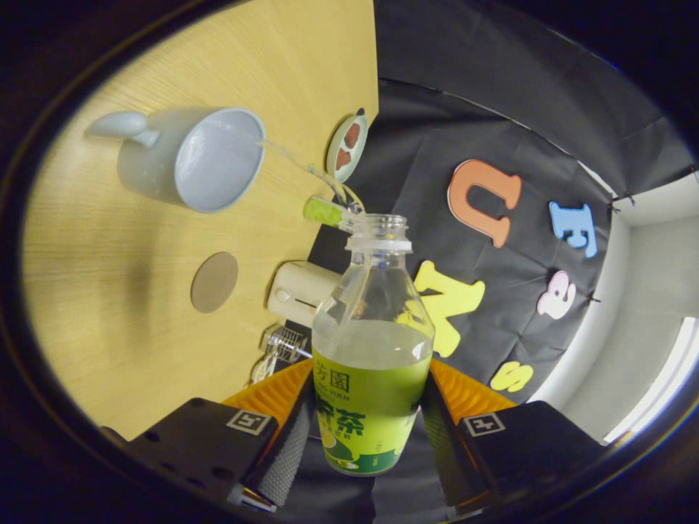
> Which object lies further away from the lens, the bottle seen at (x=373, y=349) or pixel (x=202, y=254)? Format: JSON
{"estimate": "pixel (x=202, y=254)"}
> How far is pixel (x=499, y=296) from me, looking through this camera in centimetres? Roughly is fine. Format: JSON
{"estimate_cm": 76}
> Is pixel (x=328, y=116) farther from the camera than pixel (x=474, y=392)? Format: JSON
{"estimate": true}
